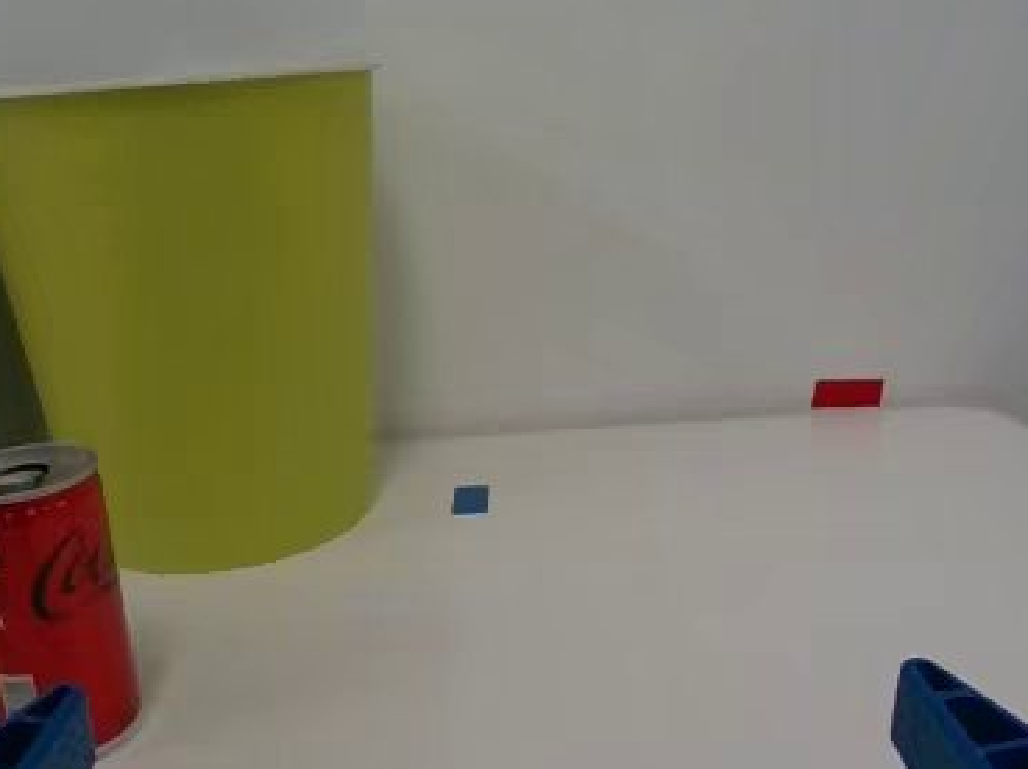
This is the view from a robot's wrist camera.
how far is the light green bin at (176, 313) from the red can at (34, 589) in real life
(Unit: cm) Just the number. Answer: 15.8
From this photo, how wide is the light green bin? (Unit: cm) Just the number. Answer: 17.1
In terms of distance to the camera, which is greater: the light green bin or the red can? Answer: light green bin
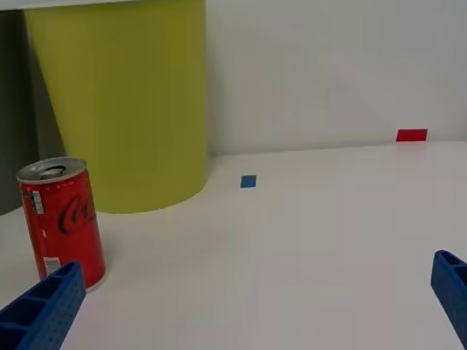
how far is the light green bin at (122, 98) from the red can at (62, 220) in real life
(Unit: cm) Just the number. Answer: 15.8
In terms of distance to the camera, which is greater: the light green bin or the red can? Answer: light green bin
